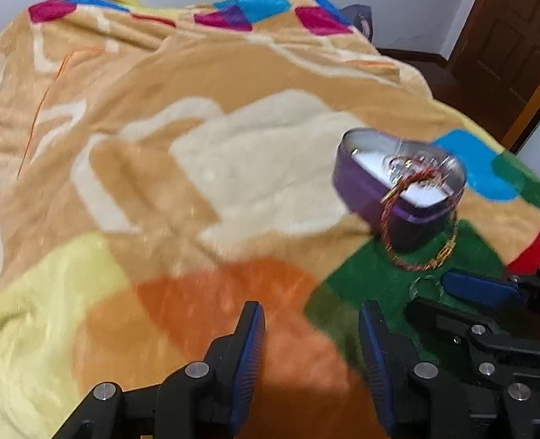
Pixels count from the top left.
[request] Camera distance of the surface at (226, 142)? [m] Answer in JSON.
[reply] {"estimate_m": 0.253}
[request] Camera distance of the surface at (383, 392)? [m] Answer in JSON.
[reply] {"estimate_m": 0.068}
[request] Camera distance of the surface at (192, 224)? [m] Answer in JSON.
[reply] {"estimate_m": 0.200}
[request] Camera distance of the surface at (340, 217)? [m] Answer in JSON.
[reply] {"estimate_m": 0.203}
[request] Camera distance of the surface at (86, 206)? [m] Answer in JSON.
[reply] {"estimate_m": 0.193}
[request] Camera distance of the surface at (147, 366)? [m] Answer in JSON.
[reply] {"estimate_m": 0.110}
